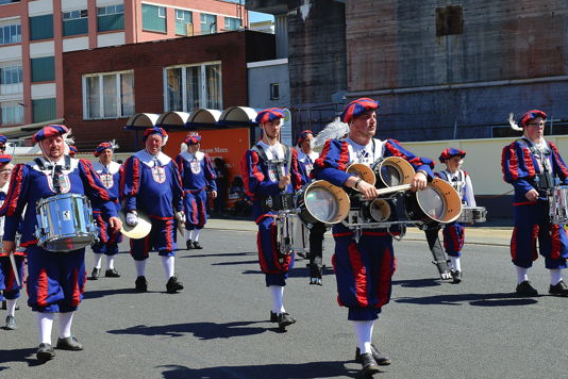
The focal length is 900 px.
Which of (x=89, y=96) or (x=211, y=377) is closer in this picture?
(x=211, y=377)

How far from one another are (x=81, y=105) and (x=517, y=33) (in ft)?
74.8

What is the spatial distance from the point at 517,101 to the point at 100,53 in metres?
21.8

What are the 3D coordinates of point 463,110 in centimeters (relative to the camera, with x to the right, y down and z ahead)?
(647, -286, 3281)

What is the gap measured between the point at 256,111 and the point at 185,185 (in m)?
15.7

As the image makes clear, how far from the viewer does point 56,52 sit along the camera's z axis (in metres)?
65.2

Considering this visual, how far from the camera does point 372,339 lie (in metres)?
8.23

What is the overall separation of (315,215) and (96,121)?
128 ft

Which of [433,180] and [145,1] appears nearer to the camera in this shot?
[433,180]

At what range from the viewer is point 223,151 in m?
30.3

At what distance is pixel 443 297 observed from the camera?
10806 millimetres

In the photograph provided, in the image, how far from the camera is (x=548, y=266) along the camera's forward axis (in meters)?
10.7

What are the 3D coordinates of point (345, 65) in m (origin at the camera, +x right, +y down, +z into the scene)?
(2.65, -5.37, 39.29)

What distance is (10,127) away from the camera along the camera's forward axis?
68208mm

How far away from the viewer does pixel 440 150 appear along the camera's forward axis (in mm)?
27013

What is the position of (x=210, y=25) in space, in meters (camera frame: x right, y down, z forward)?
(-5.59, -12.41, 68.23)

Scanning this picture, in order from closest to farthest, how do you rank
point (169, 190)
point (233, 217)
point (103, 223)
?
point (103, 223), point (169, 190), point (233, 217)

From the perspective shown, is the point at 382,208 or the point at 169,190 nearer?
the point at 382,208

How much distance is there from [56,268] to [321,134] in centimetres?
1927

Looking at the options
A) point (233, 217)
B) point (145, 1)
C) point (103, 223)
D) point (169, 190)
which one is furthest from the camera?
point (145, 1)

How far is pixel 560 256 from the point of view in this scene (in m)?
10.6

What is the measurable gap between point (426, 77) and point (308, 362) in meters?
27.3

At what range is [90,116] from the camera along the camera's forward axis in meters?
45.0
